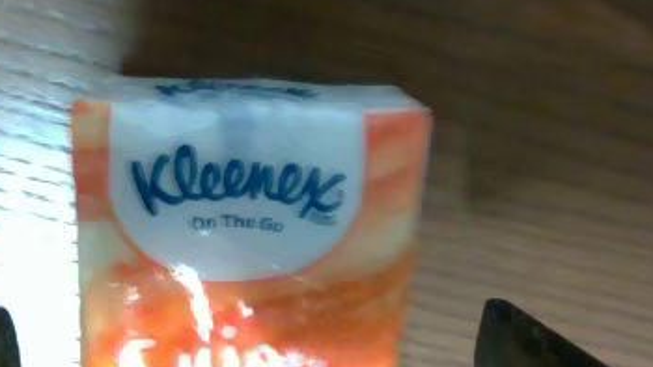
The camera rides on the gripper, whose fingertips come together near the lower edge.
As viewed from the wrist camera, by how much is the pinched orange packet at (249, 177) above or below the gripper's line? Reply in plain English.
=> To bring the jaws onto the pinched orange packet vertically in the wrist view, the gripper should travel 1.2 in up.
